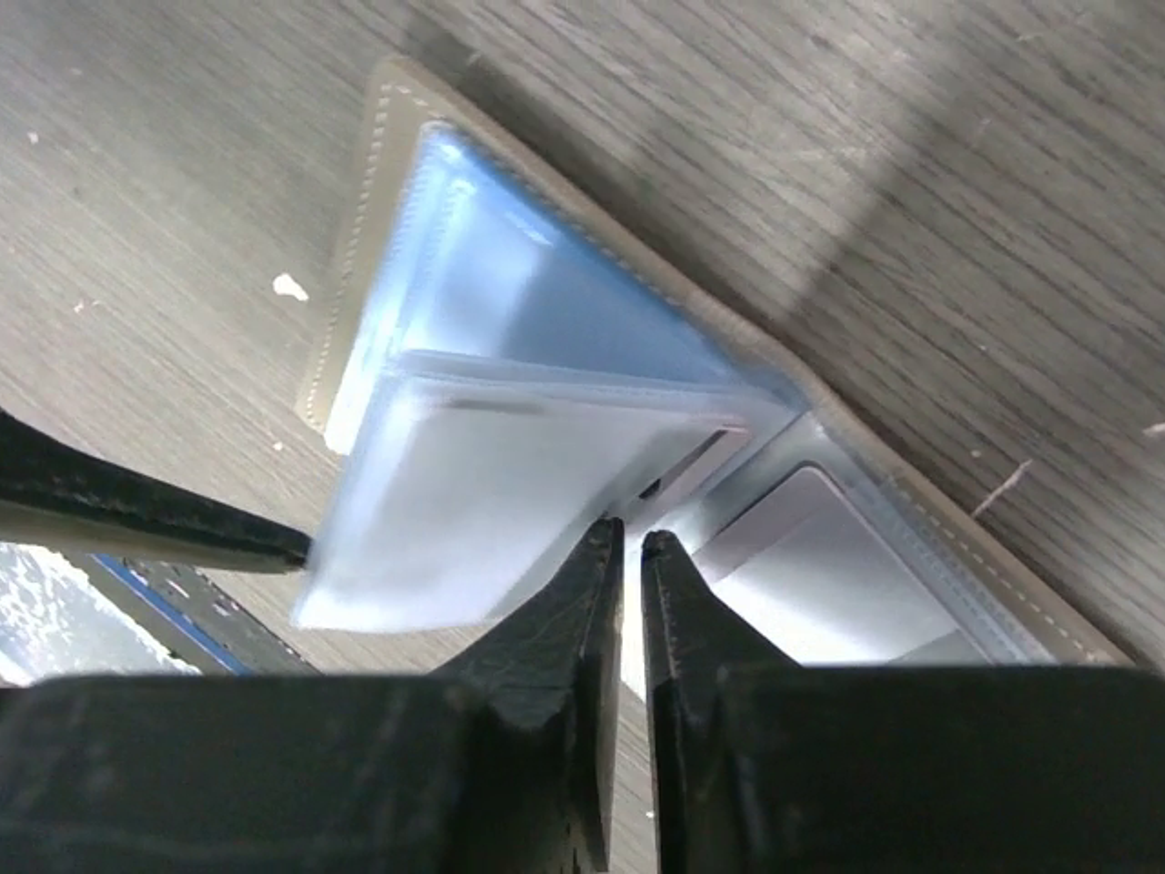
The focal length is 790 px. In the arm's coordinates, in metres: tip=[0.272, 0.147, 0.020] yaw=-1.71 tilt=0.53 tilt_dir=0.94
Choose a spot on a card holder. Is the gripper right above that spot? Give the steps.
Card holder: pixel (354, 239)
Where the gripper would land: (660, 503)
Offset right in the image ≈ -0.068 m
Offset up in the image ≈ 0.043 m
Image right, in the arm's axes = (cos(yaw), sin(yaw)) = (cos(-1.71), sin(-1.71)) = (-0.139, -0.990)
Image up, in the arm's axes = (-sin(yaw), cos(yaw)) = (0.990, -0.139)
Move = offset right × image right + offset up × image up = -0.068 × (-0.139, -0.990) + 0.043 × (0.990, -0.139) = (0.052, 0.061) m
Goal = tip + move = (0.272, 0.147) + (0.052, 0.061) = (0.324, 0.208) m
Distance to move = √(0.052² + 0.061²) = 0.080 m
Lined up (within 0.02 m)? 0.080 ≥ 0.02, so no
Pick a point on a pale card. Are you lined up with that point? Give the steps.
Pale card: pixel (803, 547)
Where the gripper would land: (660, 503)
Offset right in the image ≈ 0.032 m
Offset up in the image ≈ 0.005 m, ignoring height (the point only appears below the landing spot because of the viewpoint)
Image right, in the arm's axes = (cos(yaw), sin(yaw)) = (cos(-1.71), sin(-1.71)) = (-0.139, -0.990)
Image up, in the arm's axes = (-sin(yaw), cos(yaw)) = (0.990, -0.139)
Move = offset right × image right + offset up × image up = 0.032 × (-0.139, -0.990) + 0.005 × (0.990, -0.139) = (0.001, -0.032) m
Goal = tip + move = (0.272, 0.147) + (0.001, -0.032) = (0.273, 0.115) m
Distance to move = √(0.001² + (-0.032)²) = 0.032 m
Lined up (within 0.02 m)? 0.032 ≥ 0.02, so no
